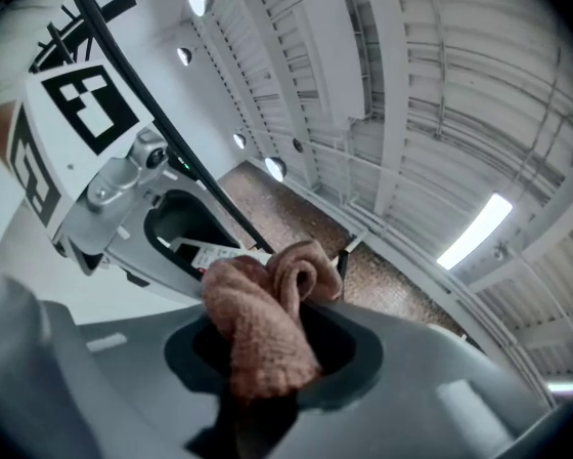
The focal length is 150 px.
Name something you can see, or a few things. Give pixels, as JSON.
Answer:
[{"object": "cloth", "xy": [259, 324]}]

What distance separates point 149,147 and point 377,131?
2.463m

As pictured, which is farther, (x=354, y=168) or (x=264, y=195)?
(x=264, y=195)

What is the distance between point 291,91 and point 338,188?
7.363ft

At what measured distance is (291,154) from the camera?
4.080 metres

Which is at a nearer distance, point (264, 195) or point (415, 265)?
point (415, 265)

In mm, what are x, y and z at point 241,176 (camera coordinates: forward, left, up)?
(5626, 1714, 2043)

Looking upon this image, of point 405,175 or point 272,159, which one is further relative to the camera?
point 272,159

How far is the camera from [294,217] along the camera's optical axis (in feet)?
12.171

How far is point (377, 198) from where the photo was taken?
2.244 meters

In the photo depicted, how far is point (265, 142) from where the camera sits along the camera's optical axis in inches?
181.37

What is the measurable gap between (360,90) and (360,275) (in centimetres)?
265.0

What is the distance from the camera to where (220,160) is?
5.231 metres

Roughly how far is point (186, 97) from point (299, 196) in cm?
464.9

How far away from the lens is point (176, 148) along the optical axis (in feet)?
2.160

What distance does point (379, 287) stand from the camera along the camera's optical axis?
7.562ft

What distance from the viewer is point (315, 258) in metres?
0.105

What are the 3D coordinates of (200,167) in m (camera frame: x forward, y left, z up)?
(0.802, 0.515, 0.369)
